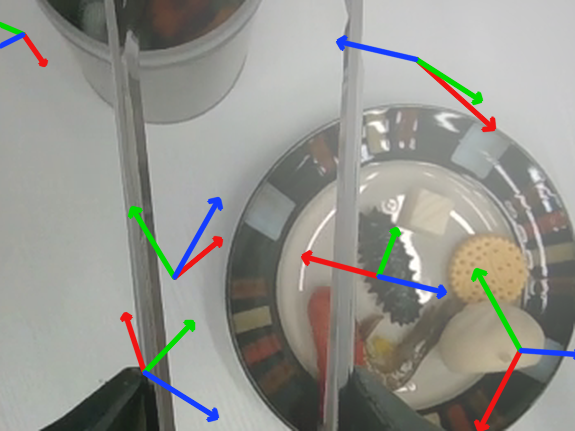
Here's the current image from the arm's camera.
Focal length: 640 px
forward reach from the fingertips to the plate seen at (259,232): 200 millimetres.
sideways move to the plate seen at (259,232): Right by 8 millimetres.
